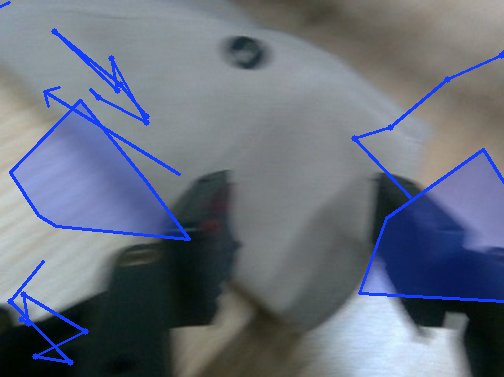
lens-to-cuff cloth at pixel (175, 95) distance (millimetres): 126
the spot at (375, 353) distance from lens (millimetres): 107
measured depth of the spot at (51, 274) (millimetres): 109
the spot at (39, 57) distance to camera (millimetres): 131
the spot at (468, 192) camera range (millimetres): 138
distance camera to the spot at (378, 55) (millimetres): 168
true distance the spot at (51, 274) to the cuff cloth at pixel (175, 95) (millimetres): 72
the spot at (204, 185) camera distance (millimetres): 91
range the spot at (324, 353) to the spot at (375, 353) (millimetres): 17
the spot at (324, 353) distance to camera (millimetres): 106
